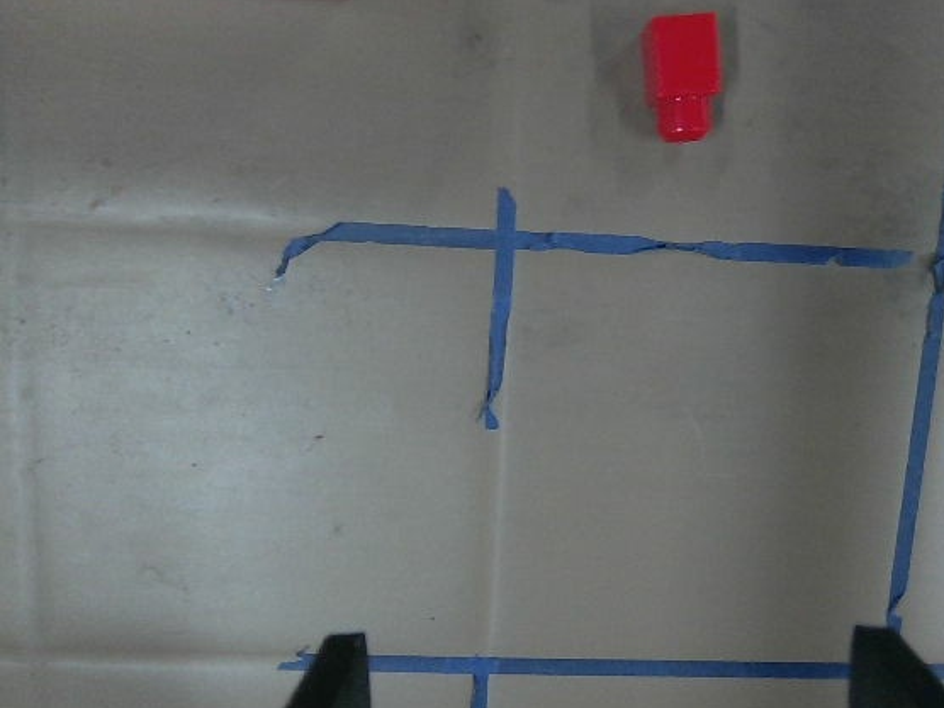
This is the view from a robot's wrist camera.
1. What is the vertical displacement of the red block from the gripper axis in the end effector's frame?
0.182 m up
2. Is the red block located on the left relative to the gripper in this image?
no
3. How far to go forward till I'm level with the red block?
0.236 m
